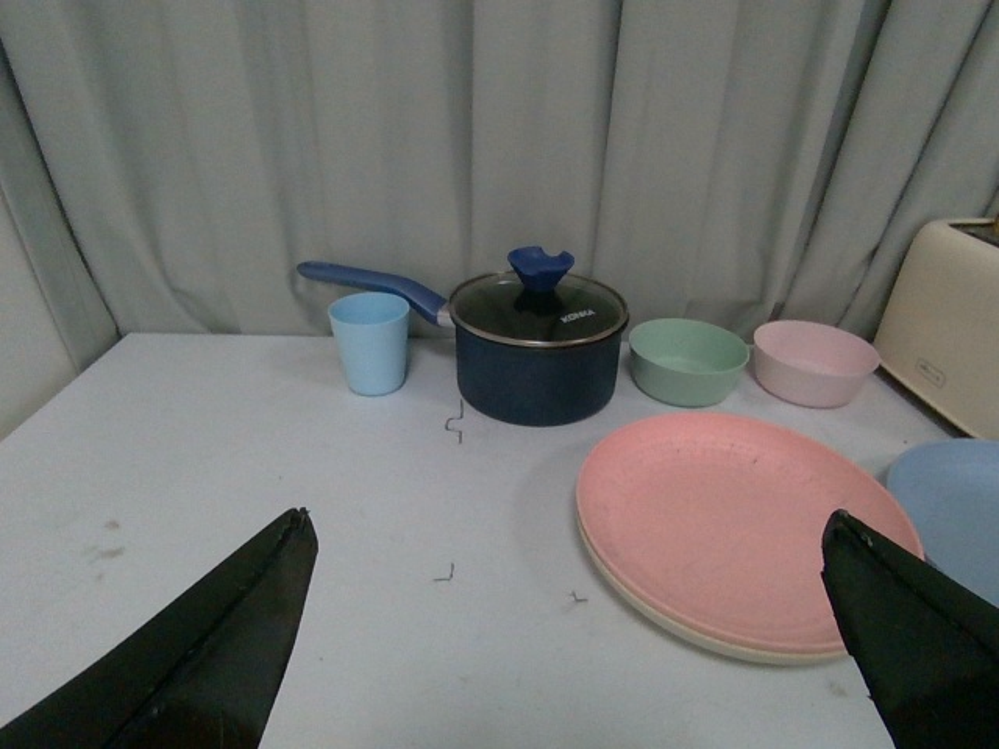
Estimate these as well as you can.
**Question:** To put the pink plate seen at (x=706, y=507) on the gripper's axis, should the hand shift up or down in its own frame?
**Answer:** down

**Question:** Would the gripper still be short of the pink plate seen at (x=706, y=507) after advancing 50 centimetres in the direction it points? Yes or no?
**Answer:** No

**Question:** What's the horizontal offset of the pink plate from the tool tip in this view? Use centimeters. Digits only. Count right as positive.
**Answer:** 14.8

